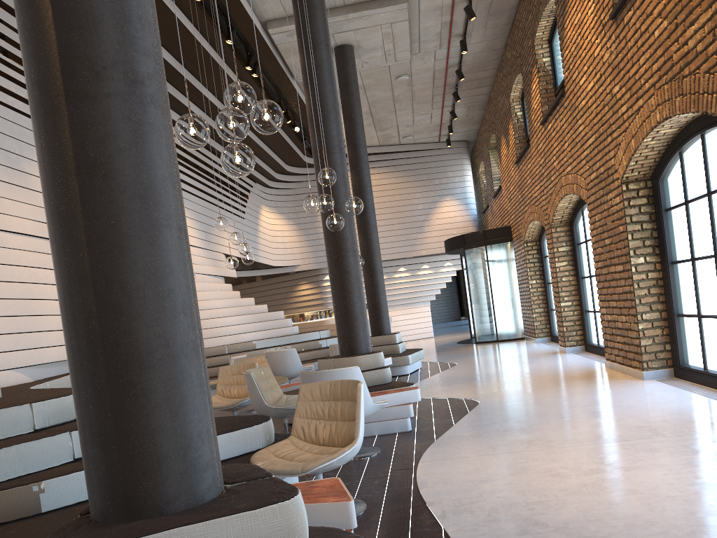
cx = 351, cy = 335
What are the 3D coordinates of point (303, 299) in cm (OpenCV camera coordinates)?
(-157, -119, 2022)

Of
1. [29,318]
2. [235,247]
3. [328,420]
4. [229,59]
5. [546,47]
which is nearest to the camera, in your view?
[328,420]

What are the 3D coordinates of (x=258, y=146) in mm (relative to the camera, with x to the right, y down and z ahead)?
(-2316, -4690, 15320)

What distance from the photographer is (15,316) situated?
6.61 m

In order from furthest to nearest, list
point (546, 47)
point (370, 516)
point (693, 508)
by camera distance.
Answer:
point (546, 47)
point (370, 516)
point (693, 508)

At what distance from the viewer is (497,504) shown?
348cm

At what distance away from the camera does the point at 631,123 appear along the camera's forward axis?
6.28 metres

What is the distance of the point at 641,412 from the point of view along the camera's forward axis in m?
5.32

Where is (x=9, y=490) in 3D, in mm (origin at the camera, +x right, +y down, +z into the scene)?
(-1689, 765, 3051)

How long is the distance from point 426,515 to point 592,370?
18.0 ft

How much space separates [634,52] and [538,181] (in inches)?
203

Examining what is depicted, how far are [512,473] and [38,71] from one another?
3.44 metres

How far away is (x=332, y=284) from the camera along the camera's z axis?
23.0 ft

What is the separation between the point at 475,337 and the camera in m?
15.6

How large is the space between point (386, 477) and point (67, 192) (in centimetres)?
324

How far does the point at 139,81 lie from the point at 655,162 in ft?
20.6

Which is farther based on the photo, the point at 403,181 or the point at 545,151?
the point at 403,181

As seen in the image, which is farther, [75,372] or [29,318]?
[29,318]

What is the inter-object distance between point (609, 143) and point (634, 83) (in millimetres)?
1002

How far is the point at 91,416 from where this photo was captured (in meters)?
1.64

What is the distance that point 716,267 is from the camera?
18.6ft

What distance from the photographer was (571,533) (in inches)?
115

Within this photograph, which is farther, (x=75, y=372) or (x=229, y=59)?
(x=229, y=59)
